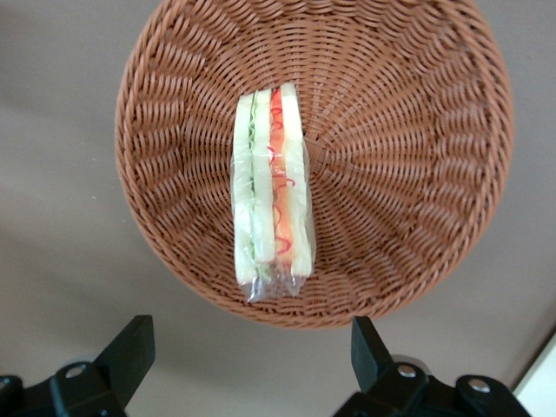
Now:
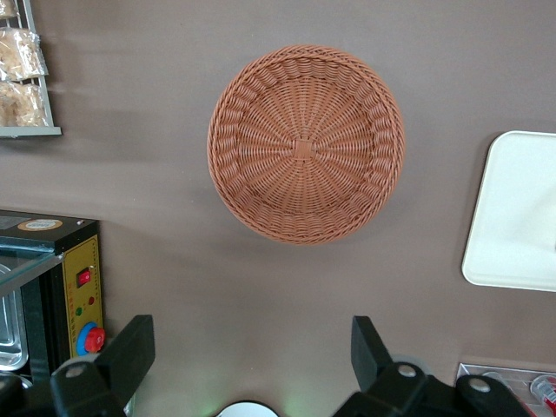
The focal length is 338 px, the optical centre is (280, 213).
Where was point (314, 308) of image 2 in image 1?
[264, 402]
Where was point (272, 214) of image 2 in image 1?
[224, 254]
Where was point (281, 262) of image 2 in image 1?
[225, 326]
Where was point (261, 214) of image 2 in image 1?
[204, 252]
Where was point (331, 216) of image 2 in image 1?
[324, 282]
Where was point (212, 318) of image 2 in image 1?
hidden
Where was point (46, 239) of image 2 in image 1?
out of view
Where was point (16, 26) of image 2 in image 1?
out of view
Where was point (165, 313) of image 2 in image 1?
[29, 356]
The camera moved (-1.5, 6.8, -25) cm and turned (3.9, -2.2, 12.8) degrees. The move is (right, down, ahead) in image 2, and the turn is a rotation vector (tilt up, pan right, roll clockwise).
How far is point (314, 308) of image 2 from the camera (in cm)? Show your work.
Match in image 1: (264, 402)
Lens distortion: small
Corrected for the turn = (264, 402) rotated by (-3.9, 2.2, -12.8) degrees = (323, 431)
Shift in y = 431 - 308 = 123 px
Pixels from centre = 431 - 213 = 218 px
Depth = (focal length · move down - pixels from centre · move ahead) / shift = (338 · 6.8 - 218 · (-25)) / 123 = (2298.4 - (-5450)) / 123 = 7748.4 / 123 = 63.0 cm
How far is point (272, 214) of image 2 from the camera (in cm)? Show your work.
Match in image 1: (224, 254)
Lens distortion: small
Corrected for the turn = (224, 254) rotated by (-3.9, 2.2, -12.8) degrees = (250, 287)
Shift in y = 287 - 214 = 73 px
Pixels from centre = 287 - 213 = 74 px
Depth = (focal length · move down - pixels from centre · move ahead) / shift = (338 · 6.8 - 74 · (-25)) / 73 = (2298.4 - (-1850)) / 73 = 4148.4 / 73 = 56.8 cm
